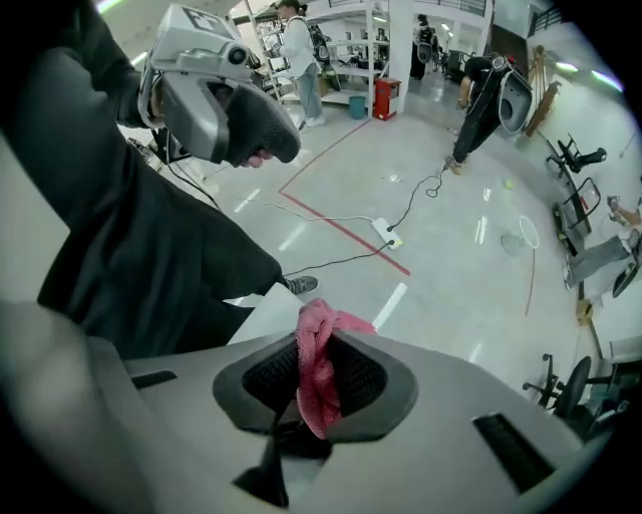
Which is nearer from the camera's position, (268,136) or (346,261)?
(268,136)

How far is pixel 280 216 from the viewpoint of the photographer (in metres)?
1.213

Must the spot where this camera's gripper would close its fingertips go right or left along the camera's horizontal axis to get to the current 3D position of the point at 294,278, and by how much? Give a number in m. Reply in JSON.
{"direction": "left", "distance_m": 0.152}

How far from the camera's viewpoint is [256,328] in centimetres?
19.8

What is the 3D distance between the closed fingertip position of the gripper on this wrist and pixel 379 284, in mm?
914

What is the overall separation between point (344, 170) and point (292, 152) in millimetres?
1384

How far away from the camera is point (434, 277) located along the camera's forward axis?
0.860 m

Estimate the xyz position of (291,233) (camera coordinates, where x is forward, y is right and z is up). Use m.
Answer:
(1.142, -0.201, 0.158)

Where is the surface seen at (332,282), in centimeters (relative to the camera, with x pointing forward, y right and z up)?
(97.2, 9.6, -18.5)

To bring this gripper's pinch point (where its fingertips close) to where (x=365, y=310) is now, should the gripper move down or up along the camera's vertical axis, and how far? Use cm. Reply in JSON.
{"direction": "down", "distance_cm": 29.5}

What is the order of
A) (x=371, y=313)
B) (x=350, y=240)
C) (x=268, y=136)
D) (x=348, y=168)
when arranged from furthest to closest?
1. (x=348, y=168)
2. (x=350, y=240)
3. (x=371, y=313)
4. (x=268, y=136)

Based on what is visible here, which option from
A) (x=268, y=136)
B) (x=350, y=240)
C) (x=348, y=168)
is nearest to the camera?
(x=268, y=136)

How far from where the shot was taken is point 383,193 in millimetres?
1135

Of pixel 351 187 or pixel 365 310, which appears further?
pixel 351 187

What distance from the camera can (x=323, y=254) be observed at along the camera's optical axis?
1.046 metres

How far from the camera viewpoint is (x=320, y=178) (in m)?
1.291

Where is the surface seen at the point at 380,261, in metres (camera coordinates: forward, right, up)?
(0.963, 0.417, -0.049)

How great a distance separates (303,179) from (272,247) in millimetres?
702

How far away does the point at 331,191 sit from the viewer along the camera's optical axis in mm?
1217

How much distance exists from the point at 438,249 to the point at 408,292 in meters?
0.399

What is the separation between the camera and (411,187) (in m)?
1.118

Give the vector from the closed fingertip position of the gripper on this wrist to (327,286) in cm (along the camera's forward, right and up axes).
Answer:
(86.2, 7.0, -15.7)

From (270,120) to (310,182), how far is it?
1.306 m

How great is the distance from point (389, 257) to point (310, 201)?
29.71 inches

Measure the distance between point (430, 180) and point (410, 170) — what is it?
0.207m

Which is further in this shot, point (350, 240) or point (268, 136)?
point (350, 240)

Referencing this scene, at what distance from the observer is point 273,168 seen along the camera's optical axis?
1.450 m
